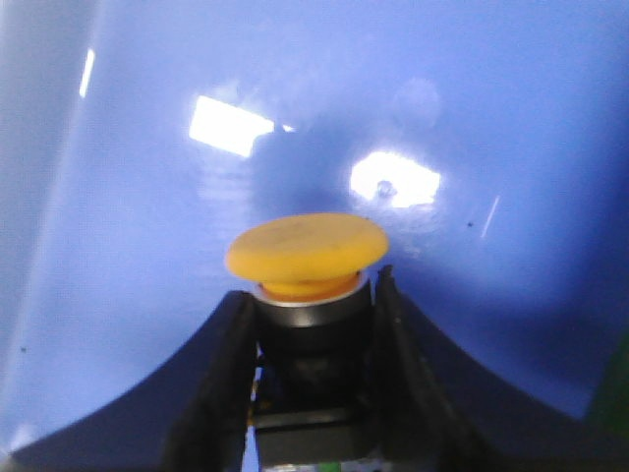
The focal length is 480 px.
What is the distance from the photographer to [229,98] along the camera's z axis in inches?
6.44

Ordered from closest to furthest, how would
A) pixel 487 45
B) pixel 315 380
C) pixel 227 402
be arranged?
1. pixel 227 402
2. pixel 315 380
3. pixel 487 45

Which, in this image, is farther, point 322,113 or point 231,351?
point 322,113

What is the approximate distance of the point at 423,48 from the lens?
0.16 meters

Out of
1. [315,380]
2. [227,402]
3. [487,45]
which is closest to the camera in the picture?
[227,402]

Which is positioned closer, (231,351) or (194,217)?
(231,351)

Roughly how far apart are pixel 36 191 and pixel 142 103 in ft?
0.15

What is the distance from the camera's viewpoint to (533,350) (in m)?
0.17

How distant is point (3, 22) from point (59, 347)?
10.9 centimetres

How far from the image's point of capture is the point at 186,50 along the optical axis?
0.16m

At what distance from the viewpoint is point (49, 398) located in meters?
0.18

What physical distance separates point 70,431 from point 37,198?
4.72 inches

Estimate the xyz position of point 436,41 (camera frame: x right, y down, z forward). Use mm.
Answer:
(40, -57, 161)

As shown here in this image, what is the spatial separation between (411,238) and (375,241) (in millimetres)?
55

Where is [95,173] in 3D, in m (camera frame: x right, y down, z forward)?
(-0.075, -0.014, 0.166)

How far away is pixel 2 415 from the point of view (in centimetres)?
17.8

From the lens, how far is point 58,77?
15.3 centimetres

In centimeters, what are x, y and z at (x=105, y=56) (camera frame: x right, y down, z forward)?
(-6.9, -5.2, 16.0)

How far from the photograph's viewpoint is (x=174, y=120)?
0.16 metres

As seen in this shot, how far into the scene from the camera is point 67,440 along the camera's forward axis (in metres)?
0.06

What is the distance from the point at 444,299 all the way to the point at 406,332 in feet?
0.27

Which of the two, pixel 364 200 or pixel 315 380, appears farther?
pixel 364 200

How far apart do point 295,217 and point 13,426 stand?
0.14 metres
